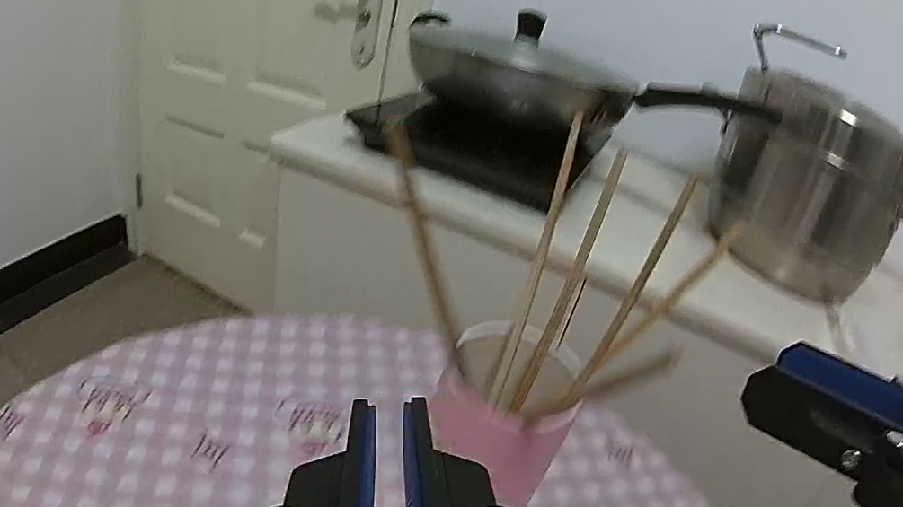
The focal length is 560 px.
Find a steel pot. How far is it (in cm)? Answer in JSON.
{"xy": [820, 186], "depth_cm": 48.0}
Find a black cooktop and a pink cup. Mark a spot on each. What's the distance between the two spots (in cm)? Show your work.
Black cooktop: at (500, 158), depth ≈ 60.7 cm
Pink cup: at (510, 445), depth ≈ 27.0 cm
Difference across the image ≈ 22.8 cm
Depth difference = 60.7 − 27.0 = 33.7 cm
Total distance = √(difference across the image² + depth difference²) = √(22.8² + 33.7²) = 40.7 cm
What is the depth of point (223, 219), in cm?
149.9
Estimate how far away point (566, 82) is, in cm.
56.9
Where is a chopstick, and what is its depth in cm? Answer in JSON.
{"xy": [571, 292], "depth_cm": 31.1}
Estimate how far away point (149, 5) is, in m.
1.315
